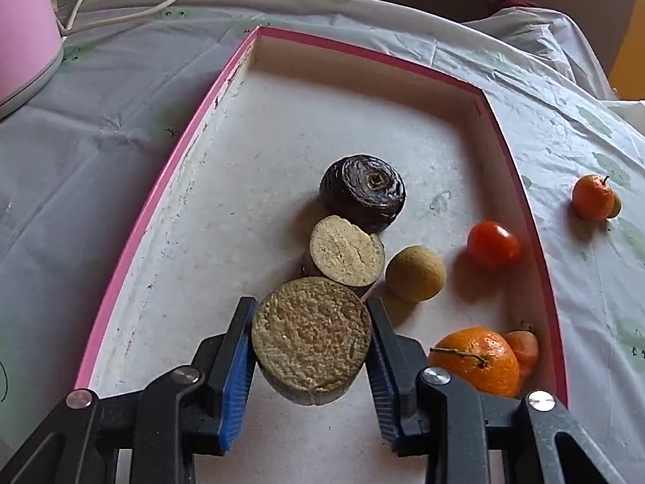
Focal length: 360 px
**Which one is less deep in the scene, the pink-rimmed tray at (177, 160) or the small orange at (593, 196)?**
the pink-rimmed tray

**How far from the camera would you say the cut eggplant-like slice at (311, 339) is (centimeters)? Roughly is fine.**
around 10 centimeters

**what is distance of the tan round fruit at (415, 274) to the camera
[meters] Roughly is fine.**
around 0.15 meters

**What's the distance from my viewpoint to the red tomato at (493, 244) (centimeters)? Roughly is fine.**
around 16 centimeters

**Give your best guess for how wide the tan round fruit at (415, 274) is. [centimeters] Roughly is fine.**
around 3 centimeters

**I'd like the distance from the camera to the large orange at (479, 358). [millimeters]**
around 112 millimeters

